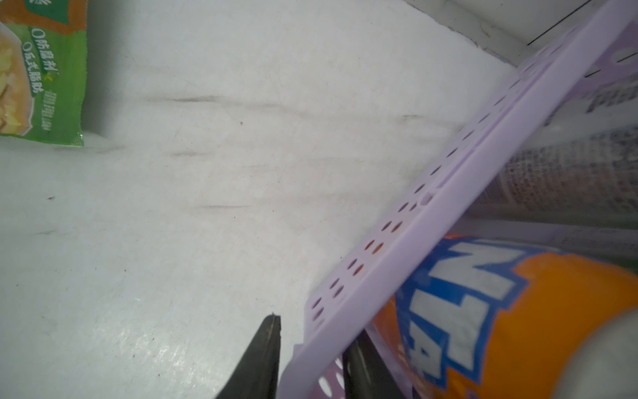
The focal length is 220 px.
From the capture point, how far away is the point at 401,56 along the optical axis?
164mm

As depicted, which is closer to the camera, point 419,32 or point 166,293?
point 166,293

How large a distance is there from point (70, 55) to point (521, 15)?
1.025 ft

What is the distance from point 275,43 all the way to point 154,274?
16.6 centimetres

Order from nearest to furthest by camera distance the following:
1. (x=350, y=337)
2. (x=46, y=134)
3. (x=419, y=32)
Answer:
(x=350, y=337), (x=46, y=134), (x=419, y=32)

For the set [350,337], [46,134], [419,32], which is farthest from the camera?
[419,32]

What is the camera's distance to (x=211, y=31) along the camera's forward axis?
0.153m

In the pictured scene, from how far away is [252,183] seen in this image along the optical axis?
0.149 m

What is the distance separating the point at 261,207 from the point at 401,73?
0.443 feet

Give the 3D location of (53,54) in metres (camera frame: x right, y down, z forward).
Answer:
(-0.155, -0.082, 0.134)

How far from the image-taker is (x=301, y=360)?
0.232ft

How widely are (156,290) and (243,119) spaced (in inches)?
4.65

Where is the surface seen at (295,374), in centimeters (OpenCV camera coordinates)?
(-0.5, 5.2, 7.0)

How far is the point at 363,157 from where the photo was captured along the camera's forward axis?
157 millimetres

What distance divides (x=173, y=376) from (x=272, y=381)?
11.4 cm

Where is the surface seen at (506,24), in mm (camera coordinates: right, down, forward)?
(156, -130, 178)

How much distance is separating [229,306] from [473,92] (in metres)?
0.224

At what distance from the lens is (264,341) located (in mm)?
78

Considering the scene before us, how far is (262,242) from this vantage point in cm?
14.8

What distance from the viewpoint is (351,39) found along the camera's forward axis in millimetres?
162

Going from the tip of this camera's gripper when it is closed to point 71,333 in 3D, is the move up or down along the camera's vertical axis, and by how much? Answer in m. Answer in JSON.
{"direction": "down", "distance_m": 0.028}

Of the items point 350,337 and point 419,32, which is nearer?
point 350,337

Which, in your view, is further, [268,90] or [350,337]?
[268,90]

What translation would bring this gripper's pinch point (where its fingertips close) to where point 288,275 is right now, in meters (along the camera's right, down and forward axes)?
(-0.016, -0.004, 0.053)

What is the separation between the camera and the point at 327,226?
151 millimetres

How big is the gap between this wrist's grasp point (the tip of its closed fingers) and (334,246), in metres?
0.061

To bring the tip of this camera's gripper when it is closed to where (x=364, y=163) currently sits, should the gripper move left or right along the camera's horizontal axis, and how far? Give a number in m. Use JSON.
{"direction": "right", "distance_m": 0.037}
